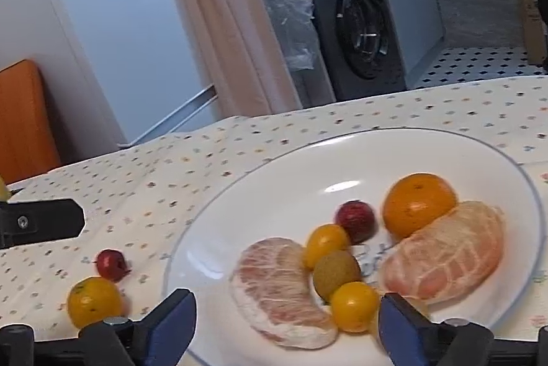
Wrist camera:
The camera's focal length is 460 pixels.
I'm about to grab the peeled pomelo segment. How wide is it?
I'd estimate 4.1 cm.
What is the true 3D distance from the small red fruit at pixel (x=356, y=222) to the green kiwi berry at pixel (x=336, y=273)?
The distance is about 4.5 cm.
